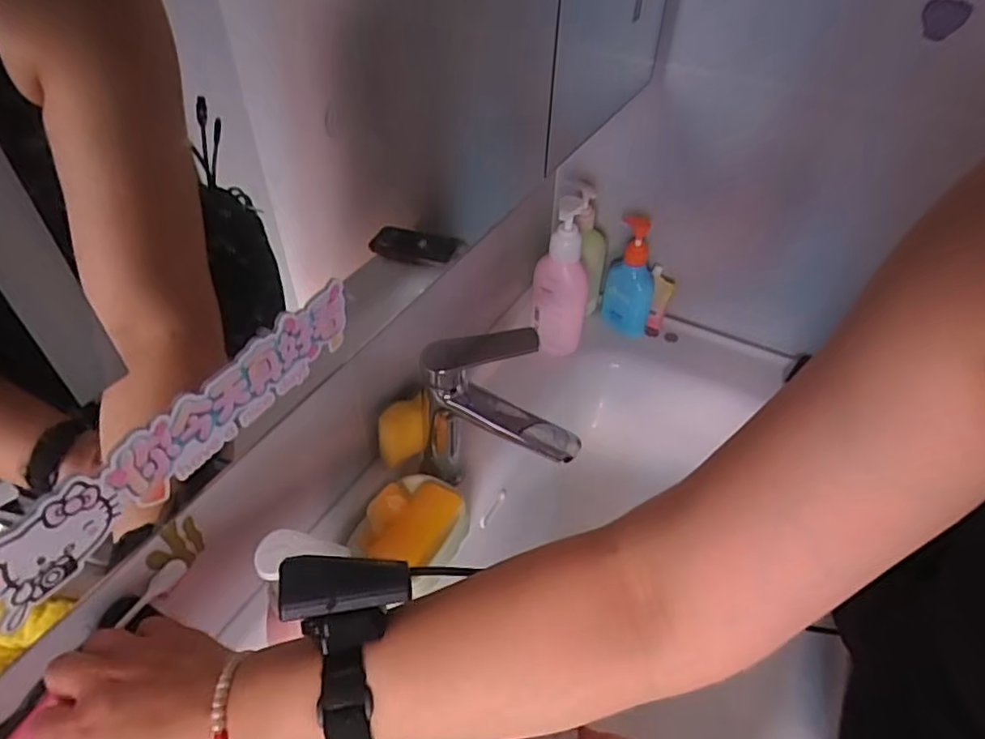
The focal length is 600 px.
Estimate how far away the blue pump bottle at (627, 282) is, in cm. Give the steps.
Endpoints: (645, 213), (621, 333)
True size ~ 17.5 cm
Size in pixels = sqrt((645 - 621)**2 + (333 - 213)**2) = 122 px
Depth = focal length * true size / size in pixels = 600 * 17.5 / 122 = 86.1 cm
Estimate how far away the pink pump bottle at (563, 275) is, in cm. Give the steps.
Endpoints: (563, 196), (563, 356)
True size ~ 20.9 cm
Size in pixels = 356 - 196 = 160 px
Depth = focal length * true size / size in pixels = 600 * 20.9 / 160 = 78.4 cm
